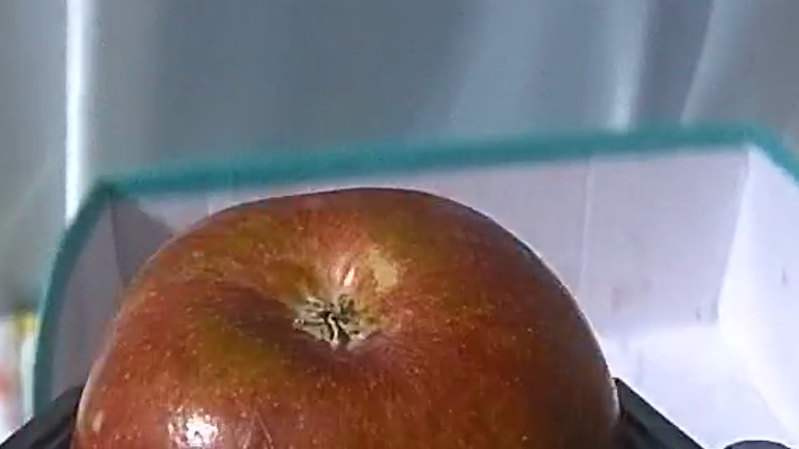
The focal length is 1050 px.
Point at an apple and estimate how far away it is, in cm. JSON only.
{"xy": [349, 418], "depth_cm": 9.6}
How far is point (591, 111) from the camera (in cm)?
56.4
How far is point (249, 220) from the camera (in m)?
0.12
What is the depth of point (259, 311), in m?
0.11
